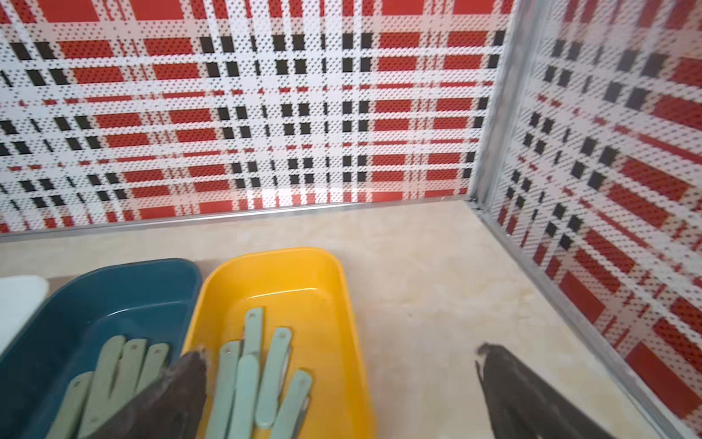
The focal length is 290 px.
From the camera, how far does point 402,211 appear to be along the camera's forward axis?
1.909 ft

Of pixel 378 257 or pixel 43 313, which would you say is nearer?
pixel 43 313

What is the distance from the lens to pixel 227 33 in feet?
1.396

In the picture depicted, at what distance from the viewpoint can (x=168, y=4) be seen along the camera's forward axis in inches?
15.44

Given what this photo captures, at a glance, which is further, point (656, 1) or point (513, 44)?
point (513, 44)

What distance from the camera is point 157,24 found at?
403mm

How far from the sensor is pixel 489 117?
56.6 centimetres

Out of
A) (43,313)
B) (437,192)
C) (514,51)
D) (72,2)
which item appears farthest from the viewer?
(437,192)

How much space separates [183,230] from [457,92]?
1.840ft

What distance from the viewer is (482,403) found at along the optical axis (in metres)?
0.312

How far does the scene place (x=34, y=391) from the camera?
284 millimetres

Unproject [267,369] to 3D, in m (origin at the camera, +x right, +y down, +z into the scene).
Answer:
(-0.092, 0.152, 0.318)

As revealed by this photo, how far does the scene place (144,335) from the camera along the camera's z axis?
0.352 meters

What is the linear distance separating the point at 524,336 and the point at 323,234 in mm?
324

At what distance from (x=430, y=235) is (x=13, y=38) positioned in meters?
0.691

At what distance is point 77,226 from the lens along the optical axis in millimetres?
560

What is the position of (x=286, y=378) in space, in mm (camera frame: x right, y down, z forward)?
(-72, 163, 321)

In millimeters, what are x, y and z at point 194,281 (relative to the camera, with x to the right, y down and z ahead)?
(-199, 73, 360)

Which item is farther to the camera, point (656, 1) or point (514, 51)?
point (514, 51)

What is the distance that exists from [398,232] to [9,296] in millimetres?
546

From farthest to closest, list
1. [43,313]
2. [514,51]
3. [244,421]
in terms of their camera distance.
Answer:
[514,51], [43,313], [244,421]

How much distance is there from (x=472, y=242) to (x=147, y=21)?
605 millimetres

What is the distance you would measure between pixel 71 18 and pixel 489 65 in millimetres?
653
